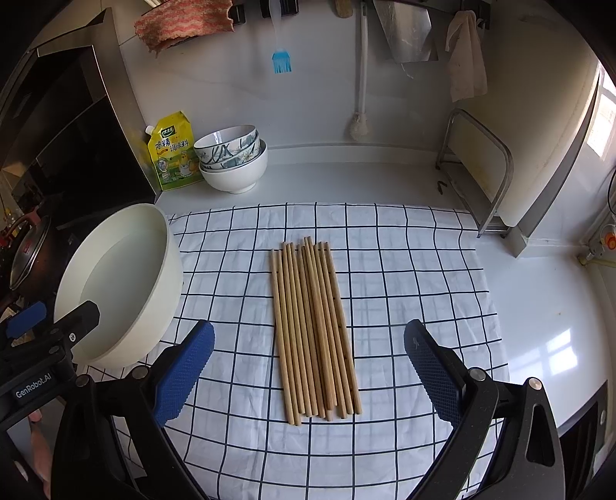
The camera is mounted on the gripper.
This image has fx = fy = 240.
Prompt: i need the depth for pixel [160, 371]
Reply in plain English.
Response: Roughly 66 mm.

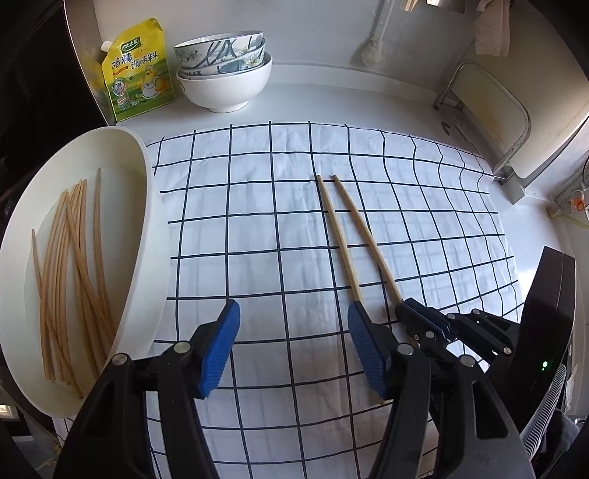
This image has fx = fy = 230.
Prompt: i need the depth for pixel [391, 105]
Reply in plain English.
Response: Roughly 339 mm.

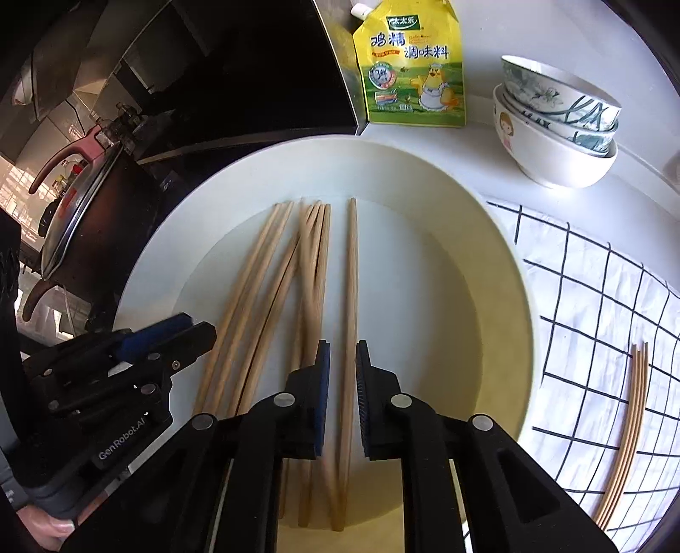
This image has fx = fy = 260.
Prompt: i need the depth for pixel [189, 163]
Reply in plain English.
Response: Roughly 412 mm.

